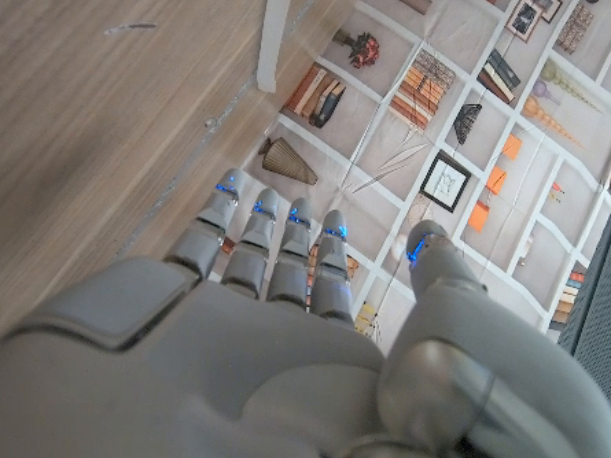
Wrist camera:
**Question:** Along the viewing direction, how far away is point (216, 96)? (in meters) A rough figure will do.
**Answer:** Maybe 0.32 m.

**Question:** Along the viewing direction, how far away is point (280, 143)? (in meters) A rough figure will do.
**Answer:** Maybe 0.66 m.

**Question:** Along the viewing direction, how far away is point (422, 206)? (in meters) A rough figure will do.
**Answer:** Maybe 0.71 m.

**Question:** Along the viewing direction, how far away is point (556, 306)? (in meters) A rough figure will do.
**Answer:** Maybe 0.76 m.

